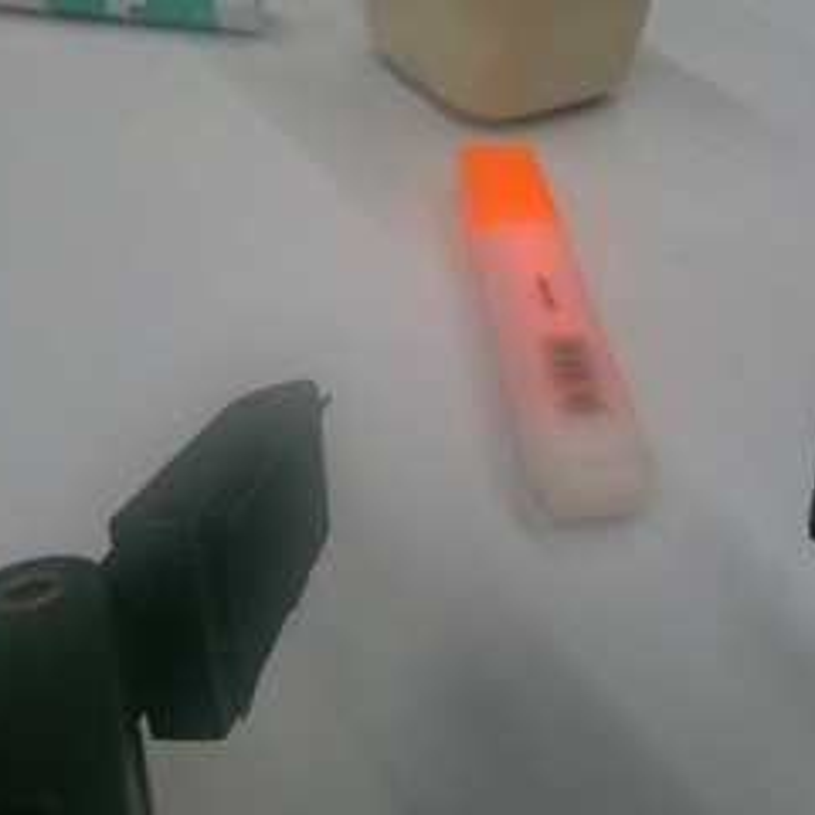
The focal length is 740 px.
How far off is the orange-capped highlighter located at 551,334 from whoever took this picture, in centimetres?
The camera is 16.3 cm from the orange-capped highlighter located at 551,334.
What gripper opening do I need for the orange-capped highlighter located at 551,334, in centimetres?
2.4 cm wide.
